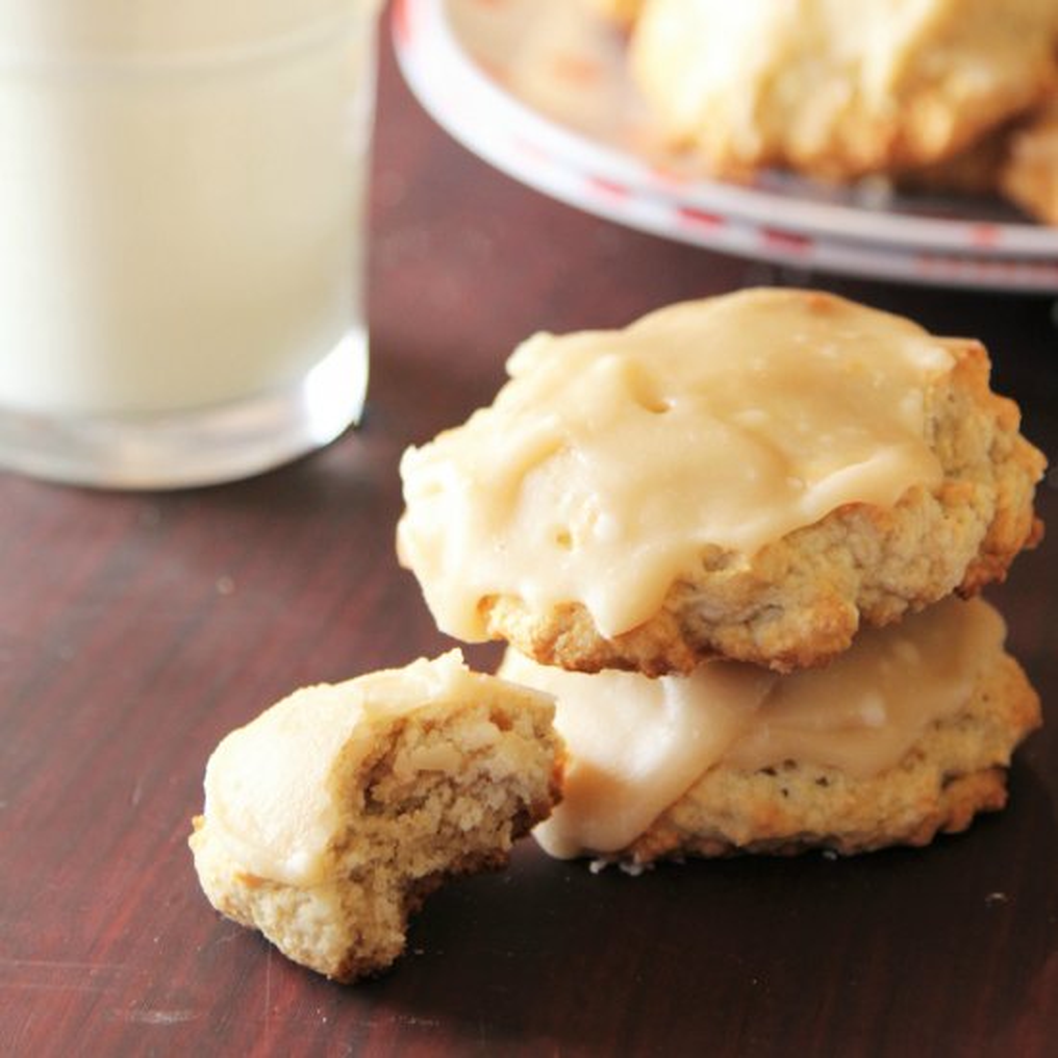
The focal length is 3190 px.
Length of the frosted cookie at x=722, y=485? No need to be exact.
around 7 centimetres

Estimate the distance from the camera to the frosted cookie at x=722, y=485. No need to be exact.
around 34 centimetres

